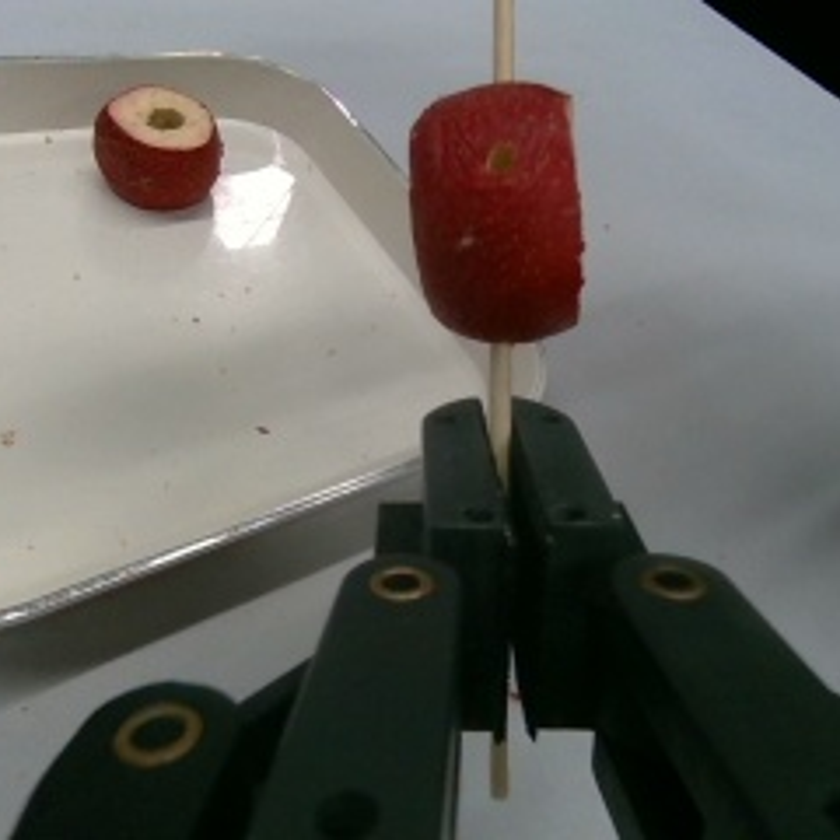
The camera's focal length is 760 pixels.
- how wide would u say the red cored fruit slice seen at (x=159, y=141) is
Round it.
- 3 cm.
